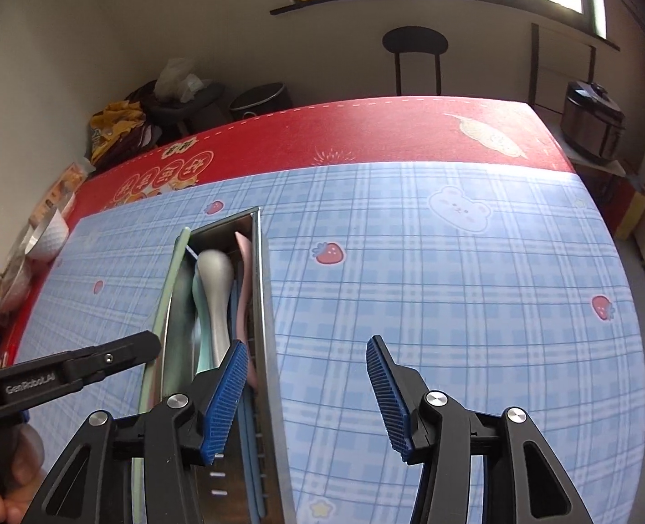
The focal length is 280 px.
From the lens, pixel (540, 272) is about 19.1 centimetres away.
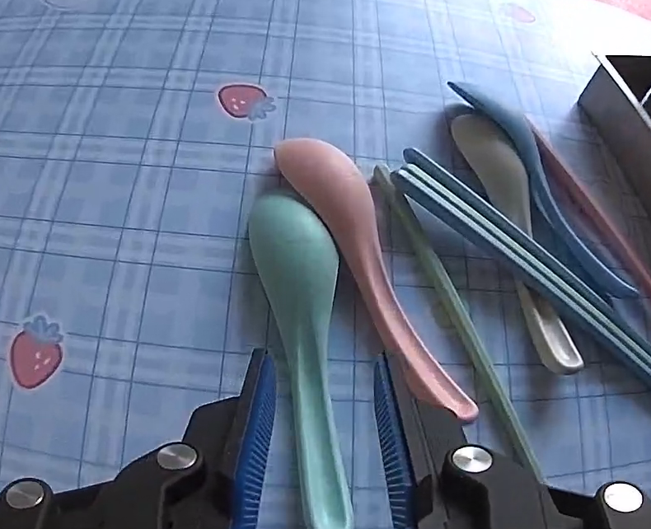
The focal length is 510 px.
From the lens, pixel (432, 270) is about 21.5 centimetres away.
